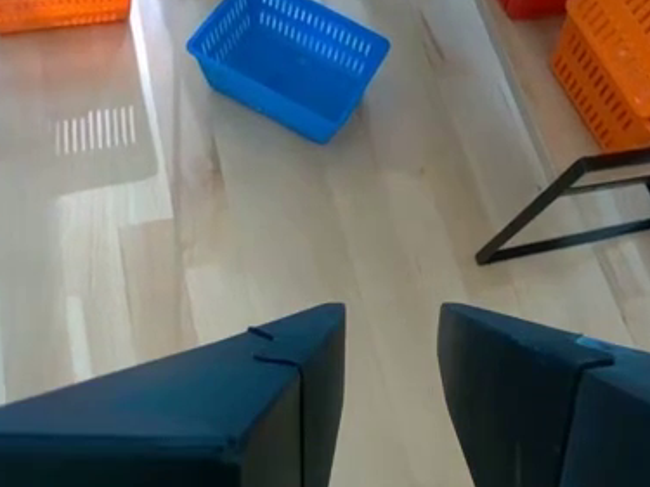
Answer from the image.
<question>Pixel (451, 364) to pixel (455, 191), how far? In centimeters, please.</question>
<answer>46.7 centimeters</answer>
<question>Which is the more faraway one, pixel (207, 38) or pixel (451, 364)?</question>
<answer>pixel (207, 38)</answer>
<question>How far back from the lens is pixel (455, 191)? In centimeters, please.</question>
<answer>54.7 centimeters</answer>
